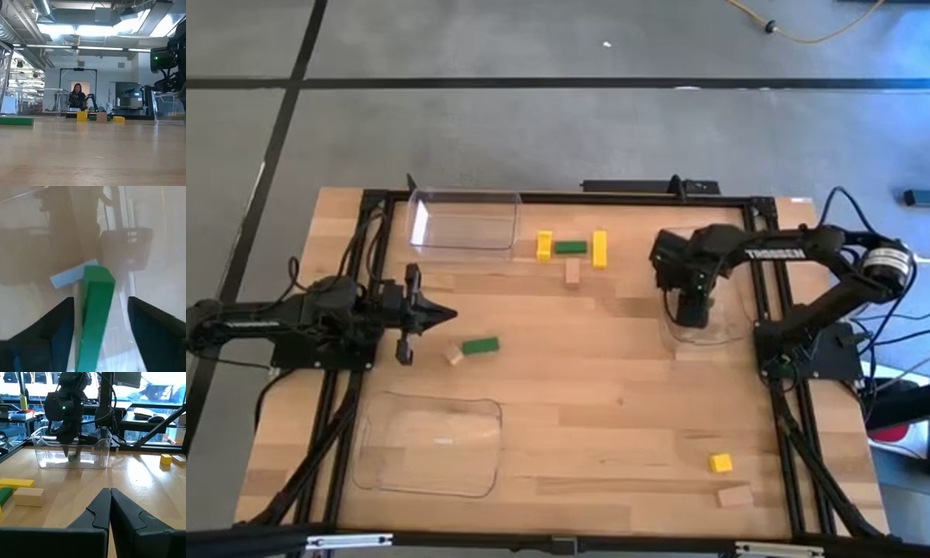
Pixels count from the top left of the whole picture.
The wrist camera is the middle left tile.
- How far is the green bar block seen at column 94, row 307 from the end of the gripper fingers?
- It's 2.7 cm.
